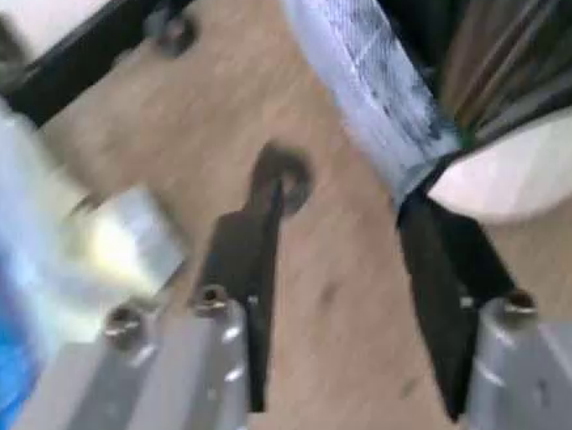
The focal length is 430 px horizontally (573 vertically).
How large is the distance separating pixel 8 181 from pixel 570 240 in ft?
1.405

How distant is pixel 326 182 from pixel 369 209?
4.3 centimetres

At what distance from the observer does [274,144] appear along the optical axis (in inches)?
15.91

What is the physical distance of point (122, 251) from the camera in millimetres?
357

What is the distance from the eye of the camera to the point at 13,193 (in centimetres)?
33.0

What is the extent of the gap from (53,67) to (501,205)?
44.7 centimetres

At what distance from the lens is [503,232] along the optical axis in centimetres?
32.6

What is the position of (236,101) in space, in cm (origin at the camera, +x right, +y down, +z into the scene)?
(-4.9, -8.5, 43.0)

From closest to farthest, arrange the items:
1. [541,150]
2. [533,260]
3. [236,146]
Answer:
[541,150] → [533,260] → [236,146]

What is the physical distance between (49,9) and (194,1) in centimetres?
14.4

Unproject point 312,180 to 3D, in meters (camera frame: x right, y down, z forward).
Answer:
(0.024, -0.024, 0.382)

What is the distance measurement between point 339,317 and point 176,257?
0.149m

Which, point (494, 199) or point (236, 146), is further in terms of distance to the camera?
point (236, 146)

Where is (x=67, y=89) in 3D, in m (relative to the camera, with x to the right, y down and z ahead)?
(-0.242, -0.104, 0.481)

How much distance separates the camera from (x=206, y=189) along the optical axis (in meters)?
0.410

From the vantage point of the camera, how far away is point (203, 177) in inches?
16.34

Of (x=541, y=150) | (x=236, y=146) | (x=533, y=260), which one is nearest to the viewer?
(x=541, y=150)

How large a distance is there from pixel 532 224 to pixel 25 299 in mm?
375

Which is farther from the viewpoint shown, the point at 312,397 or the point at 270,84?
the point at 270,84

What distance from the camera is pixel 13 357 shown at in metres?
0.284

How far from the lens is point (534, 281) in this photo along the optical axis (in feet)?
1.016

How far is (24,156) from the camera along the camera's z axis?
1.187 feet
